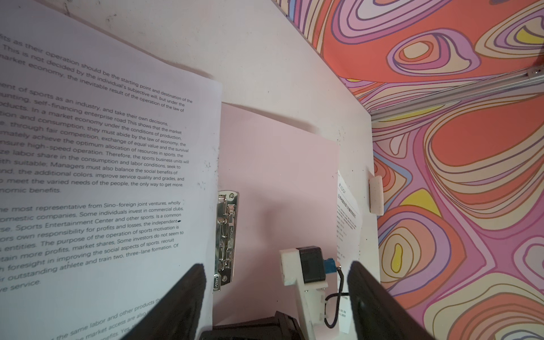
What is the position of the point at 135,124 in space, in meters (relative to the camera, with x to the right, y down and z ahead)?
(-0.127, -0.036, 0.174)

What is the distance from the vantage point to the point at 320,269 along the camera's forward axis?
200 mm

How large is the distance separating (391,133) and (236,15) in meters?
0.719

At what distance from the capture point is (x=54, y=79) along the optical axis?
0.140m

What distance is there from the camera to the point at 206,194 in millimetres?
217

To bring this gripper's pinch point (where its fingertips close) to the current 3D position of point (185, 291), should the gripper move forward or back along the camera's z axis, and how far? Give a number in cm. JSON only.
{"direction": "back", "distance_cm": 1.9}

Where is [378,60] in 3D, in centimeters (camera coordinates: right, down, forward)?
(29.6, -28.1, 53.7)

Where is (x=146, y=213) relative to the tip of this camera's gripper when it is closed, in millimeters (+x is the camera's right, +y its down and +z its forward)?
(-116, -11, 80)

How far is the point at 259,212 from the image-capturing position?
26.9cm

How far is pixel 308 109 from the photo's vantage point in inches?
16.01

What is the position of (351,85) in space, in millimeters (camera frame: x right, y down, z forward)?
(261, -256, 641)

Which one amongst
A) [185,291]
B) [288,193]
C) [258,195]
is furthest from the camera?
[288,193]

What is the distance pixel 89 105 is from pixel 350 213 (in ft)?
1.770

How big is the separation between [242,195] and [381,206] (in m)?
0.515

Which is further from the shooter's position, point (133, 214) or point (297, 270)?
point (297, 270)

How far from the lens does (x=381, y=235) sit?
0.727m

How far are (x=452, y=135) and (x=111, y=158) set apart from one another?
87.8 cm

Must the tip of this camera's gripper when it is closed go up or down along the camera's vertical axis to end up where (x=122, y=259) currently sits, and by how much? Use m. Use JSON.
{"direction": "down", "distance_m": 0.022}

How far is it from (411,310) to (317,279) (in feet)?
2.261

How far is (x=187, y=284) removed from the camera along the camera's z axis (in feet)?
0.252

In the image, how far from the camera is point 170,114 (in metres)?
0.197

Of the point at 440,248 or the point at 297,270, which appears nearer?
the point at 297,270

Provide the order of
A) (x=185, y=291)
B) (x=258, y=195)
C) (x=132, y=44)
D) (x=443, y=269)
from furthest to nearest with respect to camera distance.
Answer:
(x=443, y=269)
(x=258, y=195)
(x=132, y=44)
(x=185, y=291)

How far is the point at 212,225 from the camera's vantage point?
8.62 inches

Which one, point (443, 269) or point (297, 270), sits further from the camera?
point (443, 269)

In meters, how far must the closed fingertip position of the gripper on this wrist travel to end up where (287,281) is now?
0.117

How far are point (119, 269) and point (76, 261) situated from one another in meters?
0.029
